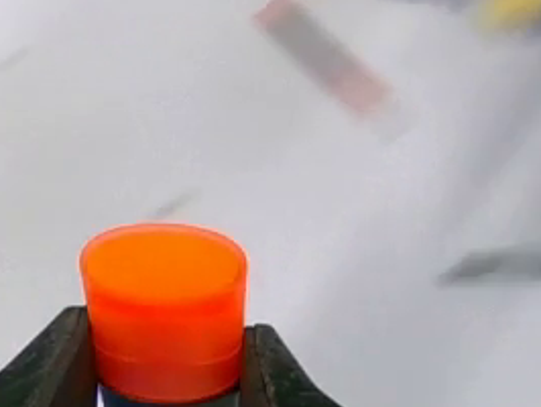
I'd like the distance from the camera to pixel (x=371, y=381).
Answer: The camera is 48.5 centimetres from pixel (x=371, y=381).
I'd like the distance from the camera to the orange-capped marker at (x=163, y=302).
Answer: The camera is 12.2 centimetres from the orange-capped marker at (x=163, y=302).
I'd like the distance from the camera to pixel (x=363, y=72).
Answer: The camera is 57.6 centimetres from pixel (x=363, y=72).
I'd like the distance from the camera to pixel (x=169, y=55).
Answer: The camera is 57.4 centimetres from pixel (x=169, y=55).
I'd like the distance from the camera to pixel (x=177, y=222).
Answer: The camera is 52.1 centimetres from pixel (x=177, y=222).
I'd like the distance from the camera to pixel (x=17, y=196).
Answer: The camera is 52.2 centimetres from pixel (x=17, y=196).
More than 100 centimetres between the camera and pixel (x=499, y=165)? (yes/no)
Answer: no
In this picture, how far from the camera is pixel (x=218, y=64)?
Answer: About 57.3 centimetres.
